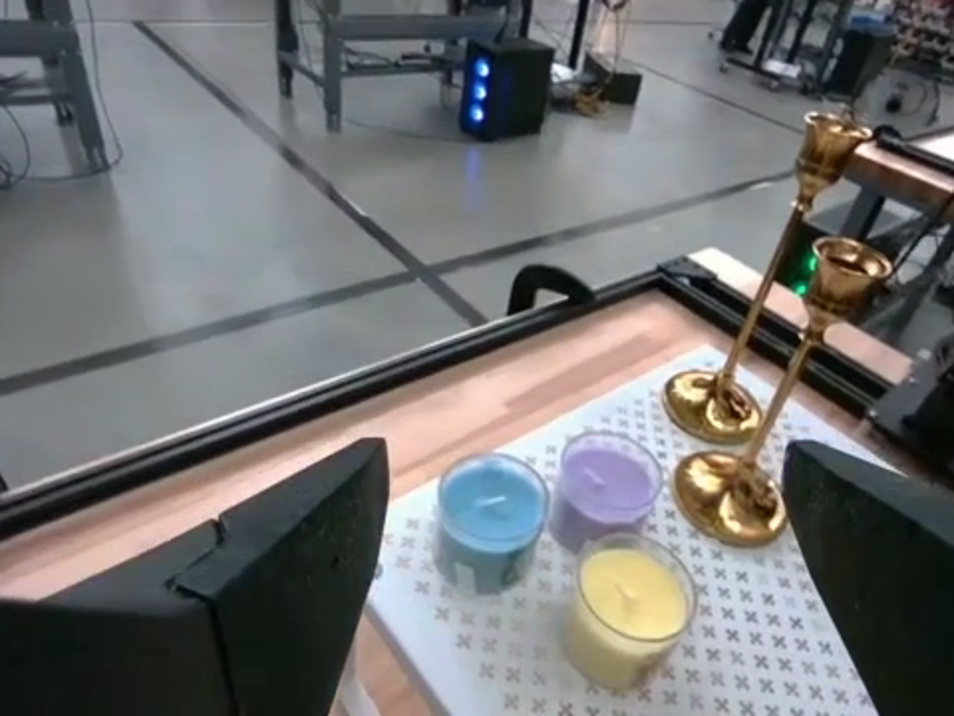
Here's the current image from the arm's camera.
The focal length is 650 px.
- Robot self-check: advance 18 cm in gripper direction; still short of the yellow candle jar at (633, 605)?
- No
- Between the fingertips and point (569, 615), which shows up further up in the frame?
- The fingertips
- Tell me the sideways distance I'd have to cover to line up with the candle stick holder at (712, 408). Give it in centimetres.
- Right: 11.0 cm
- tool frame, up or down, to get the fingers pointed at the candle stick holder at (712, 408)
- Down
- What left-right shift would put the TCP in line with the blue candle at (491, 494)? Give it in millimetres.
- Left: 26 mm
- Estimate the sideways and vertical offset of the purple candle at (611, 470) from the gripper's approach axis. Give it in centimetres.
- Right: 3.1 cm, down: 10.3 cm
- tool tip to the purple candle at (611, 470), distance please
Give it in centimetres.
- 21.4 cm
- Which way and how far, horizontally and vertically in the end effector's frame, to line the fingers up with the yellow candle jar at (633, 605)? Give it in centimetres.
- Right: 3.3 cm, down: 12.7 cm
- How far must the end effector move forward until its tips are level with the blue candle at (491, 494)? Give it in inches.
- 6.4 in
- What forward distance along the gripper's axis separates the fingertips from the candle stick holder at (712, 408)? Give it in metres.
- 0.286 m
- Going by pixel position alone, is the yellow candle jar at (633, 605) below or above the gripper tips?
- Below
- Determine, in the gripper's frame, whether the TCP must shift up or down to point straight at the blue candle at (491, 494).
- Down
